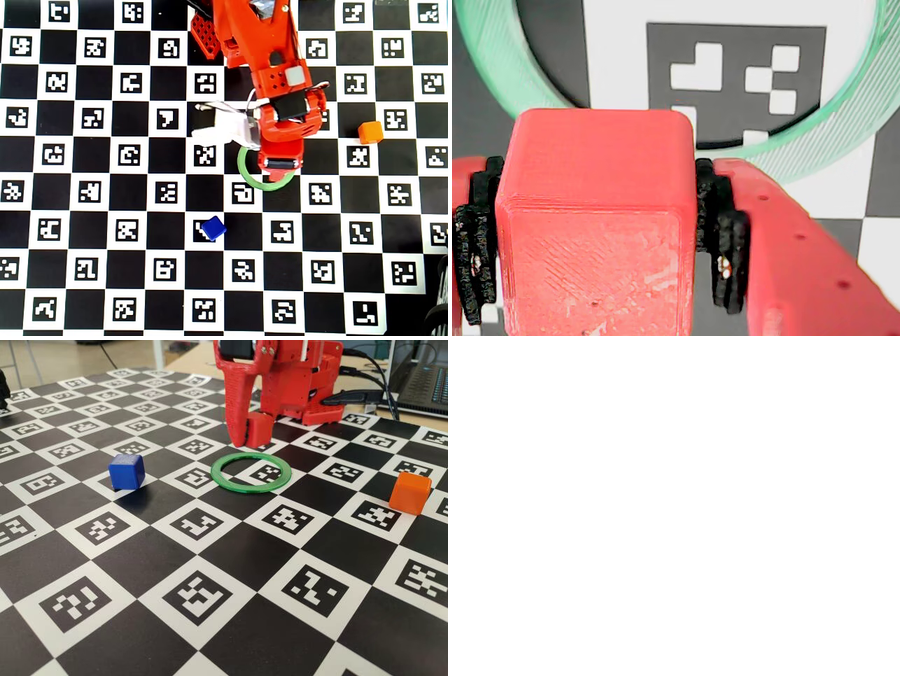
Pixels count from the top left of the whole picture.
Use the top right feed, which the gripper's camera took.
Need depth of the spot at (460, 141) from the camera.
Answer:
24.3 centimetres
